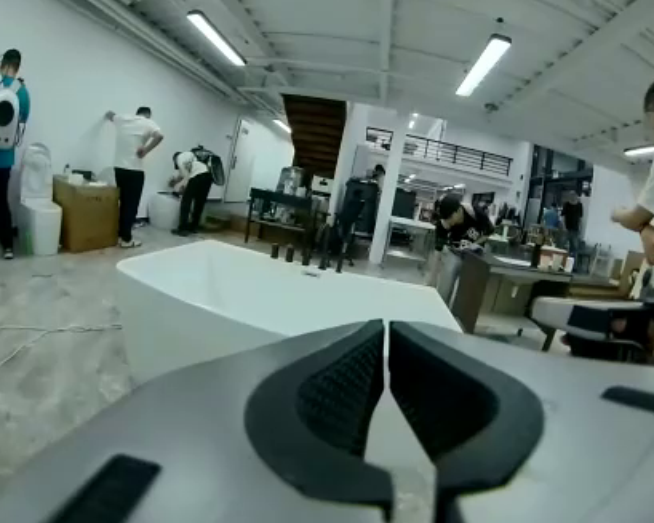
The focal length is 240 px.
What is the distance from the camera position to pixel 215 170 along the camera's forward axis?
11.425 ft

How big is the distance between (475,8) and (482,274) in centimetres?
232.1

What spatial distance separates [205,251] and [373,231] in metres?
3.278

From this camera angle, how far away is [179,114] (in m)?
3.538

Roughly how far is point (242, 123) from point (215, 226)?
2656 millimetres

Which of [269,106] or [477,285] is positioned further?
[269,106]

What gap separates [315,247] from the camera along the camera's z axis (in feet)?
13.967

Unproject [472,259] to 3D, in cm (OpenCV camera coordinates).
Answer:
(114.7, 2.9, 172.3)

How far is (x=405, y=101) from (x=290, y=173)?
9.307ft

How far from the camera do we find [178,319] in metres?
0.890

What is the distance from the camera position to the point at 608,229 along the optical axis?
122.55 inches

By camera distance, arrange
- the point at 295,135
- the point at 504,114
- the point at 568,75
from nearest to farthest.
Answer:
1. the point at 568,75
2. the point at 504,114
3. the point at 295,135

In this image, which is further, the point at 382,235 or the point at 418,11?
the point at 382,235

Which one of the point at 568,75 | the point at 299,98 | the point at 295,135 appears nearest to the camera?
the point at 568,75

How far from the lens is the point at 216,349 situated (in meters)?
0.891

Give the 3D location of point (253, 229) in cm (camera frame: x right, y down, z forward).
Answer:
(-133.2, -54.4, 439.9)

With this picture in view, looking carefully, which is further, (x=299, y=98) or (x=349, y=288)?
(x=299, y=98)

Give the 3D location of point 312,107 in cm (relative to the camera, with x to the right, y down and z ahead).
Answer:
(-40.5, -301.7, 424.8)

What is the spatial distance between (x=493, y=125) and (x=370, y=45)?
101.83 inches

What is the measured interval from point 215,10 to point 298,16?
3.586 ft

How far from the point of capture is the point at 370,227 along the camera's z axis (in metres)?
4.321

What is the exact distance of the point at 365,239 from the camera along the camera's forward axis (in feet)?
14.205

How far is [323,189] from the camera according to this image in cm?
485.0
